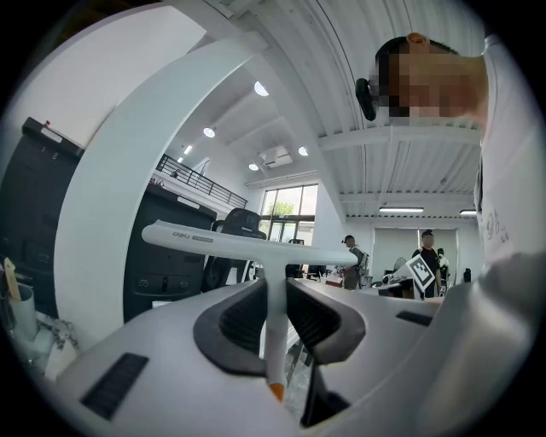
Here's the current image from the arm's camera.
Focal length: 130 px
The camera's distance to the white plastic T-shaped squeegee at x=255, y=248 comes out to 0.1 m.
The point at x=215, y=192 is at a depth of 5.7 m.
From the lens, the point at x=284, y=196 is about 6.2 m away.
